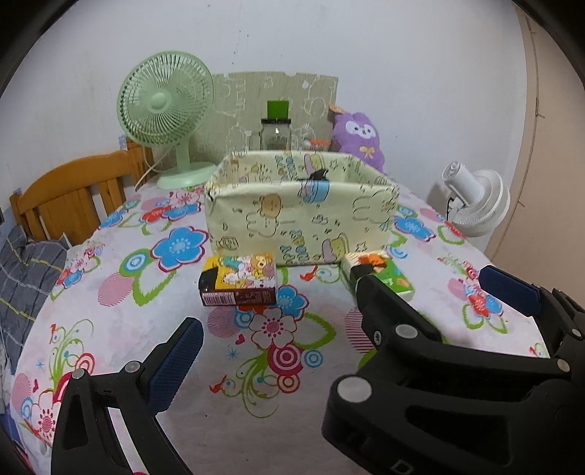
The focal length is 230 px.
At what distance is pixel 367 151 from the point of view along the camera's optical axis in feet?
1.682

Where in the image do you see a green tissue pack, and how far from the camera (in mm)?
(393, 279), 201 mm

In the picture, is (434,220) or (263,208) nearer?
(263,208)

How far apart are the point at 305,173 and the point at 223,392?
0.302m

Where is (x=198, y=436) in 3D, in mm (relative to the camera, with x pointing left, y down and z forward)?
(65, 123, 105)

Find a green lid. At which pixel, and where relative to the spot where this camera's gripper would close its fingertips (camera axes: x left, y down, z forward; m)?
(278,110), offset (0.038, -0.364, 0.304)

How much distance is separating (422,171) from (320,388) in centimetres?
83.7

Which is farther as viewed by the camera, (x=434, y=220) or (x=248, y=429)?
(x=434, y=220)

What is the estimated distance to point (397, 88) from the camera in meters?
0.515

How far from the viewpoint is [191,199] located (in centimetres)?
39.6

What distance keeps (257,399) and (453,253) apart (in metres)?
0.335

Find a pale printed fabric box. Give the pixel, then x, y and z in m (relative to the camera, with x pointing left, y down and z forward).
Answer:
(300, 218), at (-0.005, -0.035, 0.211)

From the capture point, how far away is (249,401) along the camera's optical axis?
133mm

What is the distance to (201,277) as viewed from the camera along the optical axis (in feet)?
0.648

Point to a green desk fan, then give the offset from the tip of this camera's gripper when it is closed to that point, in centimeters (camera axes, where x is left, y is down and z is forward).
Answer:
(163, 109), offset (24.8, -31.1, 17.5)

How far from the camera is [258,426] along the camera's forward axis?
0.118 m

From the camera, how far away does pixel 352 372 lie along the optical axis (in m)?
0.153

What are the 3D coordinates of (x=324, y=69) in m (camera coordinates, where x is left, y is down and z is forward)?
(-0.084, -0.527, 0.474)

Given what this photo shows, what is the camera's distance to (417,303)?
21.1 centimetres

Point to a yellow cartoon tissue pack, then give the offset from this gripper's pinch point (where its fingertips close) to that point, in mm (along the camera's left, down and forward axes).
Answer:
[239, 279], offset (50, -13, 69)

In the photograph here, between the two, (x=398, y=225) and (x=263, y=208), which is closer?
(x=263, y=208)

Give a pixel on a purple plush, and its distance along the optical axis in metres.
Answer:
(359, 140), 0.511 metres

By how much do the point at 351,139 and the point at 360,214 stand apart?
40.4cm
